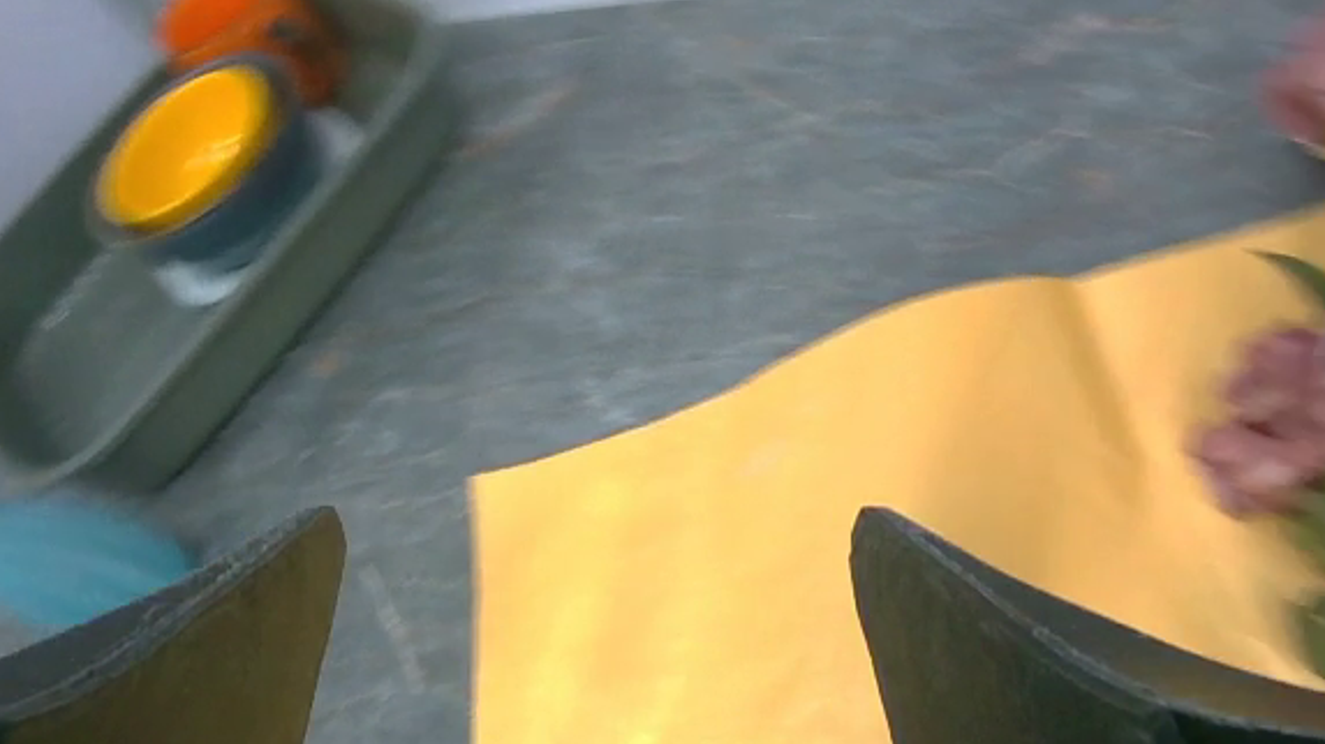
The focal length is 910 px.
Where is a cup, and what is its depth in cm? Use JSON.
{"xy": [237, 8], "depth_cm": 57.3}
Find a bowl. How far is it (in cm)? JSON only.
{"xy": [223, 234], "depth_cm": 50.3}
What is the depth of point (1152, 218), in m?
0.358
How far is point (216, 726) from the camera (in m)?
0.101
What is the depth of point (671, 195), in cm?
46.2
